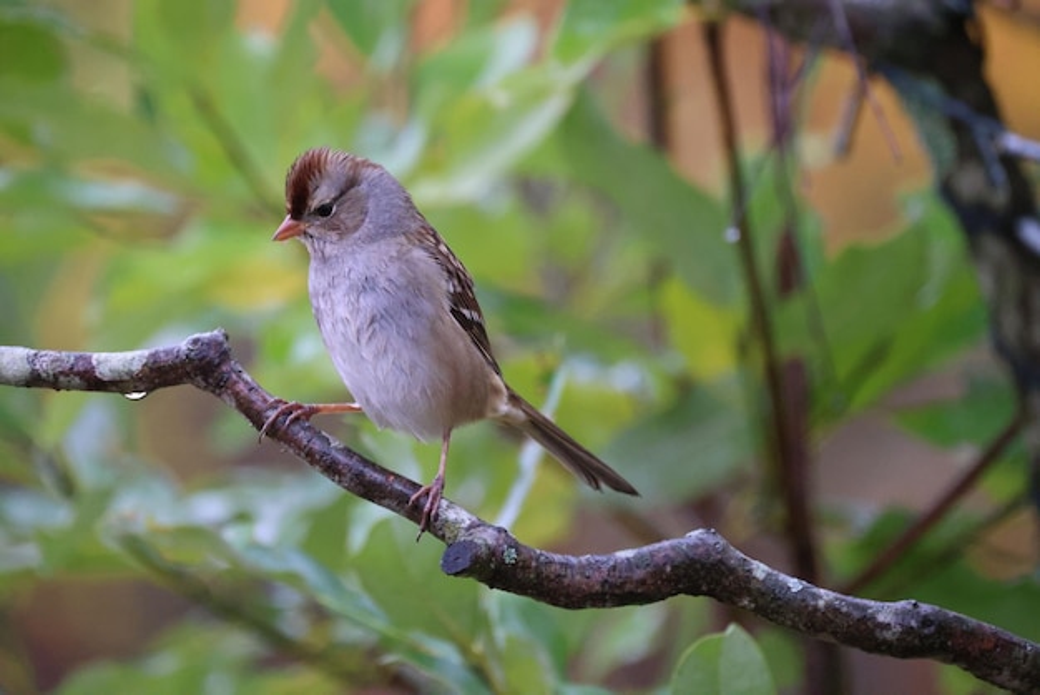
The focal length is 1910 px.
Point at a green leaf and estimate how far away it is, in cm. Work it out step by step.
Pixel: (647, 198)
Edge pixels: (562, 122), (738, 283)
Size in the image = √((738 − 562)² + (283 − 122)²) = 239 px
Physical size ≈ 8.6 cm
Distance from the camera = focal length × physical size / size in the image = 1910 × 8.6 / 239 = 68.7 cm
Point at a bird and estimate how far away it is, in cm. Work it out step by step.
Pixel: (404, 318)
Edge pixels: (294, 162), (630, 494)
Size in the image = √((630 − 294)² + (494 − 162)²) = 472 px
Physical size ≈ 15.7 cm
Distance from the camera = focal length × physical size / size in the image = 1910 × 15.7 / 472 = 63.5 cm
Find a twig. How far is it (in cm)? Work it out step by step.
Pixel: (936, 509)
Edge pixels: (853, 592), (1024, 414)
Size in the image = √((1024 − 853)² + (592 − 414)²) = 247 px
Physical size ≈ 8.7 cm
Distance from the camera = focal length × physical size / size in the image = 1910 × 8.7 / 247 = 67.3 cm
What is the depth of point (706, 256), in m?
0.699
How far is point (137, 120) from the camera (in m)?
0.706
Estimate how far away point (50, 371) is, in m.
0.482
